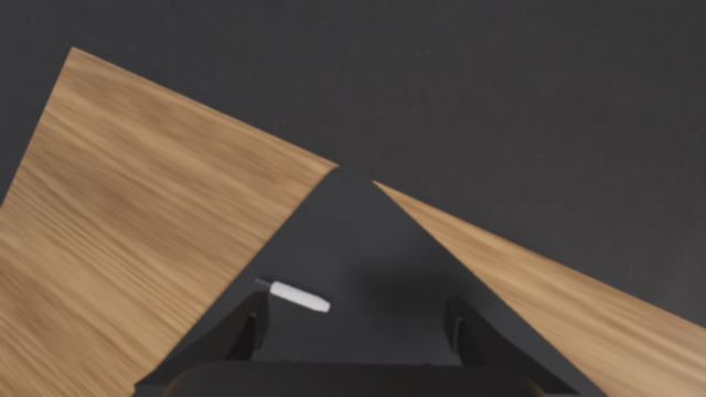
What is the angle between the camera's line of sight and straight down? 17°.
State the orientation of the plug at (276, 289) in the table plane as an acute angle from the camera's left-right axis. 16°.
